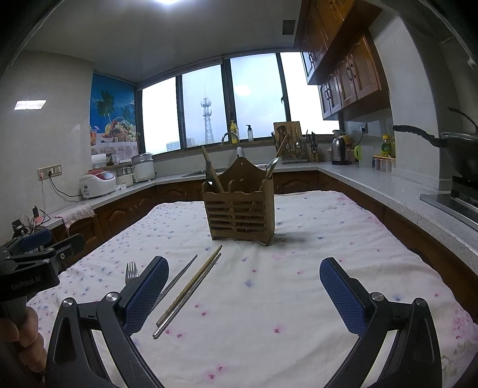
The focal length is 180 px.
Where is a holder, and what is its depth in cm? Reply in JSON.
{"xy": [240, 212], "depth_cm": 38.9}
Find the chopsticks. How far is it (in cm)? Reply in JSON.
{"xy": [191, 288], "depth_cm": 26.4}
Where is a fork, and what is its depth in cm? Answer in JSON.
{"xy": [131, 272], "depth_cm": 30.1}
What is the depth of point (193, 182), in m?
1.57
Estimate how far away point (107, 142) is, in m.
1.63
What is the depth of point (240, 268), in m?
0.31
